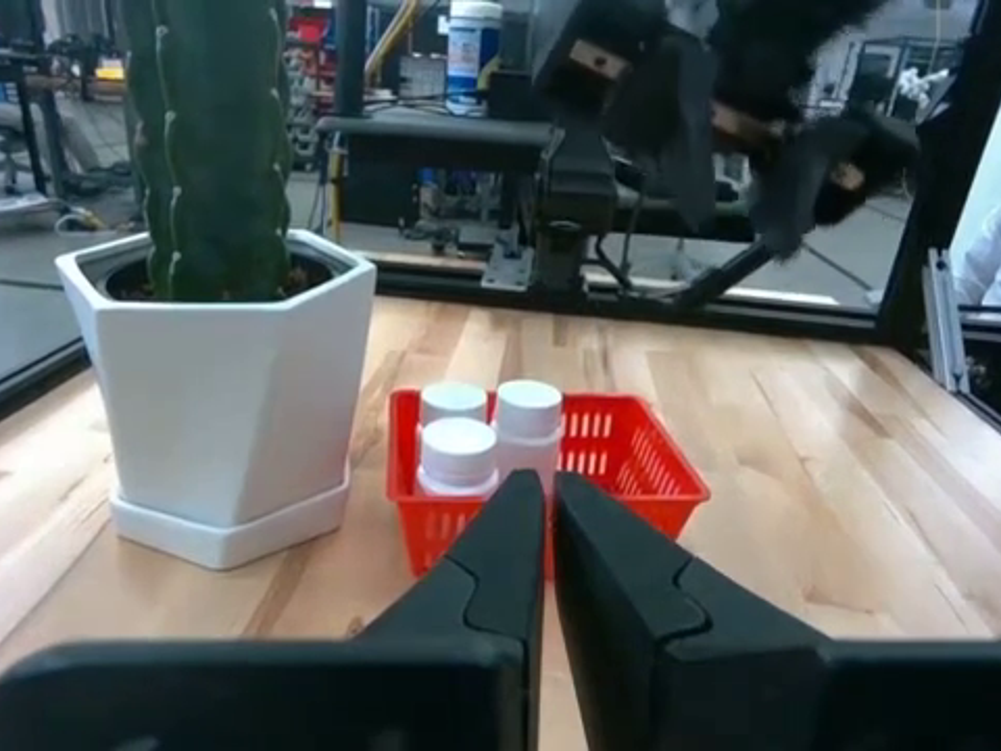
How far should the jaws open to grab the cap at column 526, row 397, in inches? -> 1.3 in
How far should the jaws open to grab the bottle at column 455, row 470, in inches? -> 1.5 in
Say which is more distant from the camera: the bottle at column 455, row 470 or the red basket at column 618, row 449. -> the red basket
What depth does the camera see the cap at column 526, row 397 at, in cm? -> 37.3 cm
